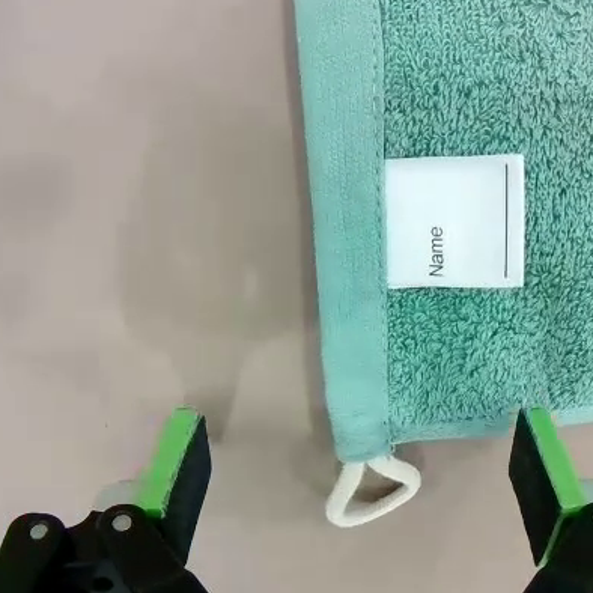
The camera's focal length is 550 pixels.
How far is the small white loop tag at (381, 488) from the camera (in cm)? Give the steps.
Actual size: about 2.9 cm
Edge pixels: (328, 499), (421, 481)
Size in the image = sqrt((421 - 328)^2 + (499 - 481)^2) = 95 px
Distance = focal length * actual size / size in the image = 550 * 2.9 / 95 = 16.8 cm
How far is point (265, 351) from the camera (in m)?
0.140
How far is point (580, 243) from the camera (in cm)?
13.0
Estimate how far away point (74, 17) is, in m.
0.104
